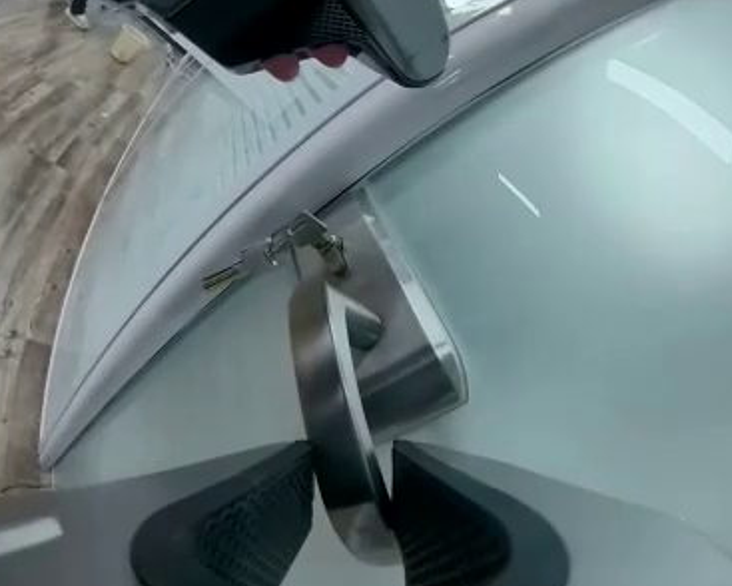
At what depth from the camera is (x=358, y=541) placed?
0.299 feet

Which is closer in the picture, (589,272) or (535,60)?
(589,272)

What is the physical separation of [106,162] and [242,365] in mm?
2041

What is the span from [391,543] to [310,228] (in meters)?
0.16

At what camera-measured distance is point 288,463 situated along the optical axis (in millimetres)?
84

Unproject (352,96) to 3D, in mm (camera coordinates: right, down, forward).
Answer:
(-10, -143, 198)

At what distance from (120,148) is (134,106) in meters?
0.62

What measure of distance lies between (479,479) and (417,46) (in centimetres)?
16.3

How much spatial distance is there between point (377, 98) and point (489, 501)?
0.729 feet

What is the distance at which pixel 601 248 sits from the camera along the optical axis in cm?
12.3

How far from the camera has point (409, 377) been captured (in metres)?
0.14

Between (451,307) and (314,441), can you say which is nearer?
(314,441)

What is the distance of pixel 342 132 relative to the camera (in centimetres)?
19.0

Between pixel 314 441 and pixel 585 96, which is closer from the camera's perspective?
pixel 314 441

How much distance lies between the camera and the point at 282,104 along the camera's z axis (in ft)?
0.92

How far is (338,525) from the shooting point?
3.63 inches

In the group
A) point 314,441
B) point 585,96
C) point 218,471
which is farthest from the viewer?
point 585,96

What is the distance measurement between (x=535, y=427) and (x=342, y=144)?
0.647 ft

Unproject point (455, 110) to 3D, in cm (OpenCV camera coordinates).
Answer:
(6.2, -12.6, 18.6)

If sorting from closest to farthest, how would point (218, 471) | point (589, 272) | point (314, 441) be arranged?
point (218, 471) → point (314, 441) → point (589, 272)

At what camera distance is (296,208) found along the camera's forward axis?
211 mm

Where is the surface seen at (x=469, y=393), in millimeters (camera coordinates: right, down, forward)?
(49, 48, 134)

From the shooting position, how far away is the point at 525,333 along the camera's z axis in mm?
130
